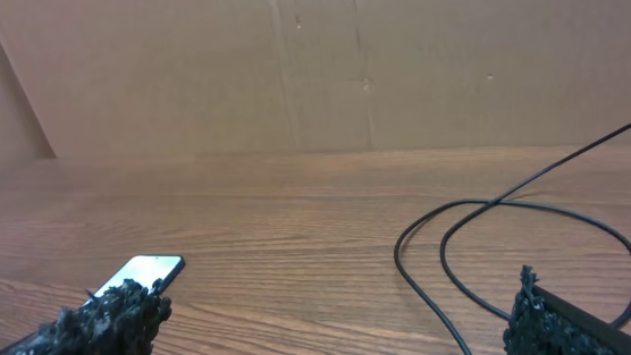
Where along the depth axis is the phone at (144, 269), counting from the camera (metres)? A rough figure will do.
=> 0.42
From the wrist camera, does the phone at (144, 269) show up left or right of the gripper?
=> left
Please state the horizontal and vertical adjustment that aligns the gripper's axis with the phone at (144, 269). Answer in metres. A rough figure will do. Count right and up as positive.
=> (-0.22, -0.21)
